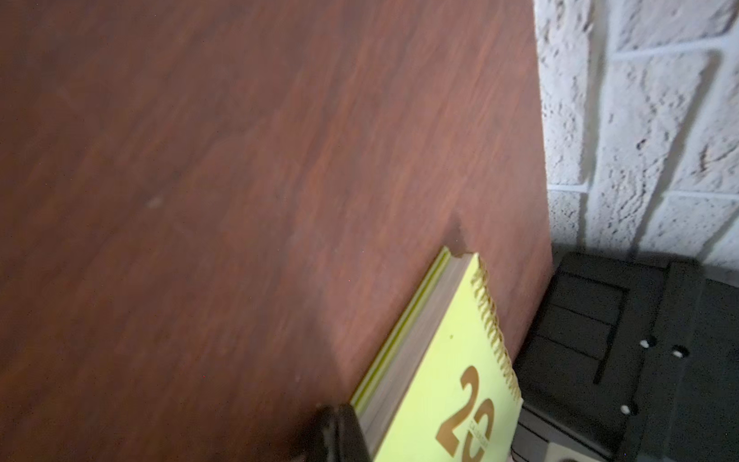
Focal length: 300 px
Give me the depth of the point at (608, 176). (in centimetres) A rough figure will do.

27

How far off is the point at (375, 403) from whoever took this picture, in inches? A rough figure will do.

4

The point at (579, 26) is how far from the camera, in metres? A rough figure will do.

0.18

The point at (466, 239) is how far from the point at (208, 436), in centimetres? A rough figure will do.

11

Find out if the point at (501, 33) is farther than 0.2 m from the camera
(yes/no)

no

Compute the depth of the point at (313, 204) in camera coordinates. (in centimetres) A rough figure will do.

7

